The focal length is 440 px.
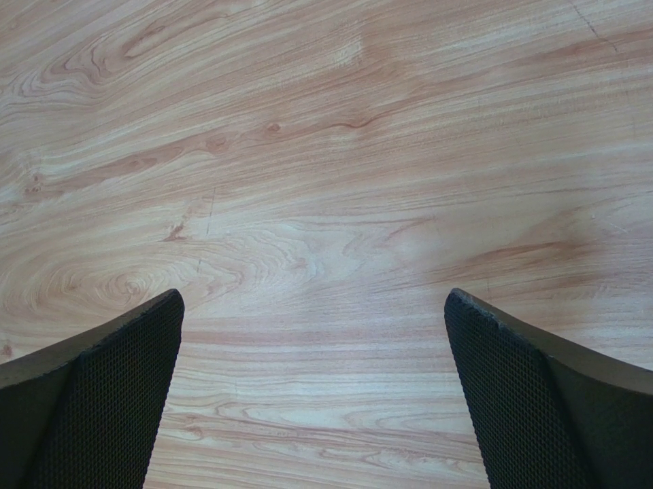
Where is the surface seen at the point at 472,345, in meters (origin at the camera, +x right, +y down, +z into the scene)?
(0.041, 0.028, 0.124)

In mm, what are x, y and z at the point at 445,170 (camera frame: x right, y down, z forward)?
(63, -40, 234)

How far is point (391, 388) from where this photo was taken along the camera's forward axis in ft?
0.813

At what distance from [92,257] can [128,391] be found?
1.013 feet

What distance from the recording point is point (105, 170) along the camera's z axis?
364 millimetres

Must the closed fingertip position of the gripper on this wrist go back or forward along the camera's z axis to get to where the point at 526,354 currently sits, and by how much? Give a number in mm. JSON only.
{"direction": "back", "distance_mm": 58}

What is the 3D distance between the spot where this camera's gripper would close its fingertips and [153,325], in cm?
5.4

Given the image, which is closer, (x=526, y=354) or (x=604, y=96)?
(x=526, y=354)

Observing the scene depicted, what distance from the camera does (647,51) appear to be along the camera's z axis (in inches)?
7.64

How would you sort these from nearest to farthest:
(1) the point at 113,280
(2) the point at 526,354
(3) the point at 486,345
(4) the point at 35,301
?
1. (2) the point at 526,354
2. (3) the point at 486,345
3. (1) the point at 113,280
4. (4) the point at 35,301

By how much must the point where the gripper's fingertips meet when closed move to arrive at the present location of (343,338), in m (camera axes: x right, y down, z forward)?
(0.013, 0.039, 0.112)

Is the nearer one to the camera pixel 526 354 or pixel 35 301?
pixel 526 354

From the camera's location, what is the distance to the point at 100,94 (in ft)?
1.209

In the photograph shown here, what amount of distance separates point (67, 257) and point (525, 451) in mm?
404

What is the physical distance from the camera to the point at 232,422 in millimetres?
300

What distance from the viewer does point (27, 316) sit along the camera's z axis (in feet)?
1.370

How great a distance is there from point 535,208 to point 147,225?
27.3 cm

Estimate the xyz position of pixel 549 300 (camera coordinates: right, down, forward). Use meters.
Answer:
(0.107, 0.027, 0.211)

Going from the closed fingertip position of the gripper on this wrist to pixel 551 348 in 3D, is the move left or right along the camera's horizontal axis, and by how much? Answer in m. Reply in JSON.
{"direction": "right", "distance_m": 0.050}

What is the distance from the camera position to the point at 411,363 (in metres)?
0.243

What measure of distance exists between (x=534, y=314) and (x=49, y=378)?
8.06 inches

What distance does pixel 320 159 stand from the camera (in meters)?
0.269

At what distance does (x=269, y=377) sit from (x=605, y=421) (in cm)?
24.0

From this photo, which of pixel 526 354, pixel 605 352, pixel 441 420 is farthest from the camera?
pixel 441 420

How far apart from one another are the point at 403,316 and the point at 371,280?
2.7cm

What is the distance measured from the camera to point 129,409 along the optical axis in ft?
0.345
